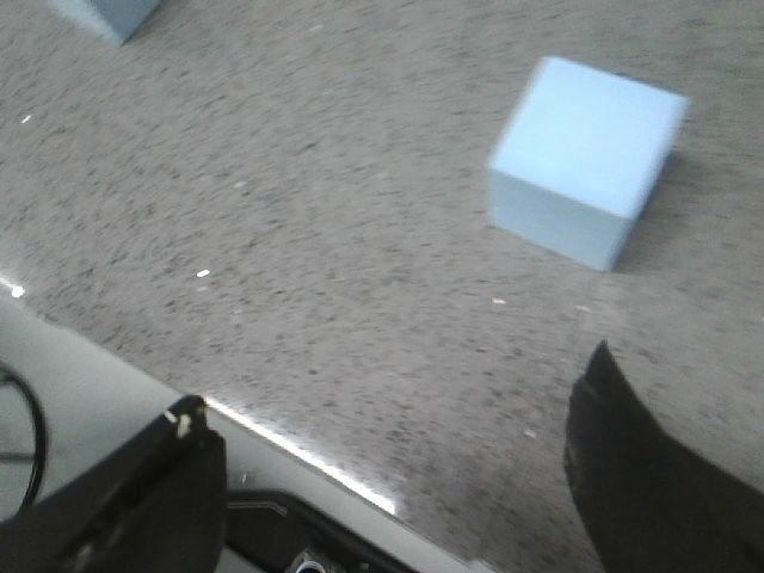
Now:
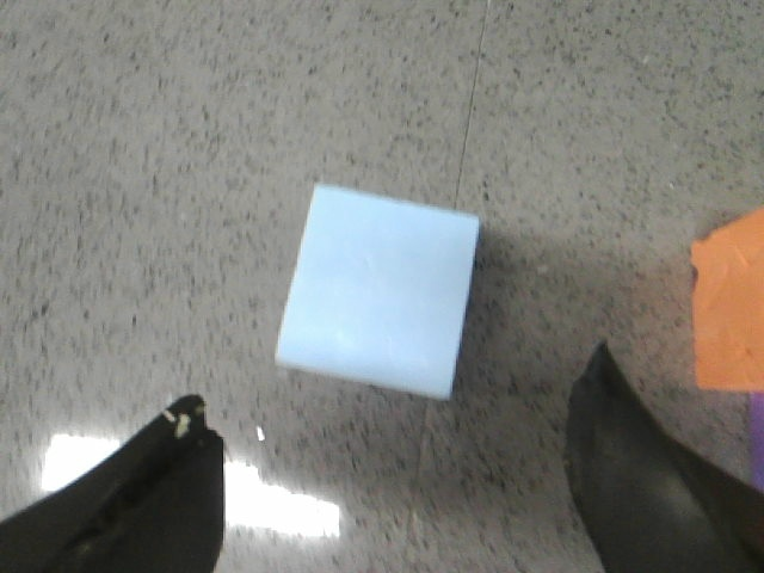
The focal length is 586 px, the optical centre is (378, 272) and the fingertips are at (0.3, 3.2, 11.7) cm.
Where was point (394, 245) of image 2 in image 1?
[606, 107]
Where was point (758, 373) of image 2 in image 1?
out of view
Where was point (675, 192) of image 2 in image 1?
out of view
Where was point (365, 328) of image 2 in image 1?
[568, 159]
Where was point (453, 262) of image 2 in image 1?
[653, 125]
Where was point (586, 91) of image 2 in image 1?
out of view
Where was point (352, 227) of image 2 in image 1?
[574, 90]
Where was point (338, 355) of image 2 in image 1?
[541, 173]
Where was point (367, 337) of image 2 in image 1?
[567, 165]
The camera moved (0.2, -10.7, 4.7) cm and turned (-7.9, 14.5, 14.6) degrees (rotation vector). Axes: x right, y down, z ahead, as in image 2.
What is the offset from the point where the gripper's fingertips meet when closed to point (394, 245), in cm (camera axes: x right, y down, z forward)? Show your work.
Same point in image 1: (606, 107)
Lens distortion: small
With the camera's turn undone = (606, 107) rotated by (7.9, -14.5, -14.6) degrees = (398, -7)
Shift in y = -7 − 245 = -252 px
Pixels from centre = -7 − 272 = -279 px
Depth = (focal length × move down − pixels from centre × move ahead) ÷ shift = (586 × (-10.7) − (-279) × 4.7) ÷ (-252) = (-6270.2 − (-1311.3)) ÷ (-252) = -4958.9 ÷ (-252) = 19.7 cm
Right of the camera = (x − centre x) × depth ÷ focal length = (394 − 378) × 19.7 ÷ 586 = 0.5 cm
Down from the camera = (y − centre y) × depth ÷ focal length = (245 − 272) × 19.7 ÷ 586 = -0.9 cm
Offset = (right, down, depth) − fingertips = (0.5, -0.9, 19.7) − (0.3, 3.2, 11.7) = (0.2, -4.1, 8.0) cm
Between the fingers? no
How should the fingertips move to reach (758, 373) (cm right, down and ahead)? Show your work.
Same point in image 1: out of view, so can't triangulate
Depth ≈ 21.1 cm
Right of the camera ≈ 13.5 cm
Down from the camera ≈ 3.6 cm
Offset = (right, down, depth) − fingertips = (13.5, 3.6, 21.1) − (0.3, 3.2, 11.7) = (13.2, 0.4, 9.4) cm
Between the fingers? no
